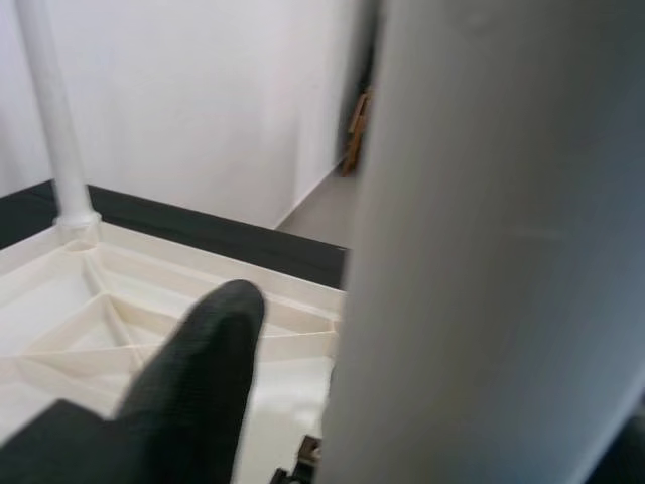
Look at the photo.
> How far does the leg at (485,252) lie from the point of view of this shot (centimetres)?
4 cm
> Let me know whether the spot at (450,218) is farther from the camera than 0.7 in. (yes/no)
yes
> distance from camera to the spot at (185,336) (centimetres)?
8 cm
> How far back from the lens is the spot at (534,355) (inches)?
2 in
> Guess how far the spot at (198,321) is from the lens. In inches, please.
3 in
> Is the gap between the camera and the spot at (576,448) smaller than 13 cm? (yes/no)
yes
